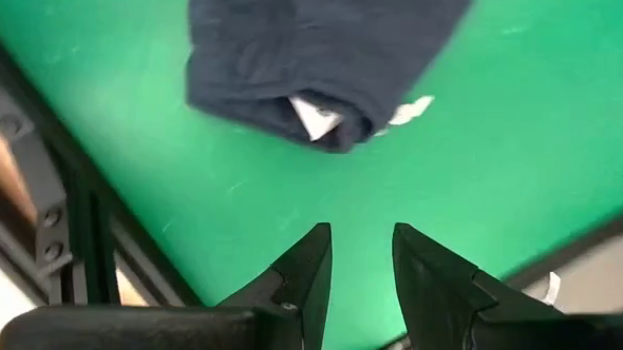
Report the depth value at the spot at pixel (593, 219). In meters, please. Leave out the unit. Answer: 0.260
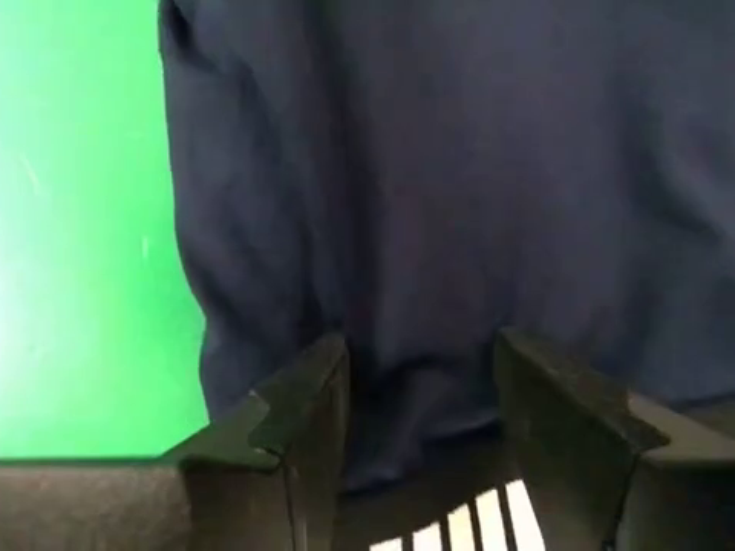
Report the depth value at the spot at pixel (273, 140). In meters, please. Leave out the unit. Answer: 0.101
